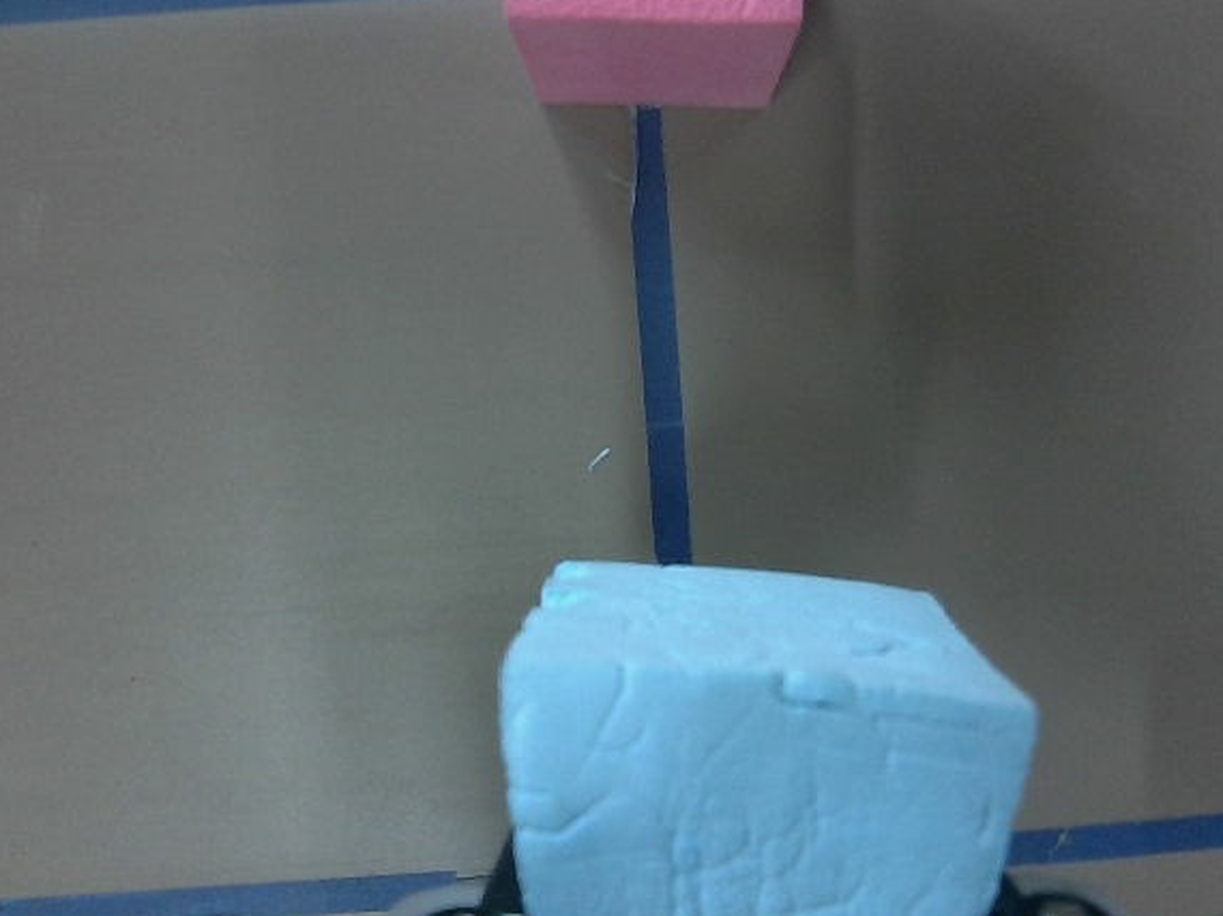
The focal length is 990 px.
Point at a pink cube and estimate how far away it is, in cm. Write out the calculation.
Location: (614, 26)
Edges: (511, 28), (797, 28)
Size in the image = 797 - 511 = 286 px
Actual size ≈ 5.8 cm
Depth = focal length · actual size / size in the image = 990 · 5.8 / 286 = 20.1 cm
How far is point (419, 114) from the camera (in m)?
0.256
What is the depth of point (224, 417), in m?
0.262
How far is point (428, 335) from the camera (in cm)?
26.1
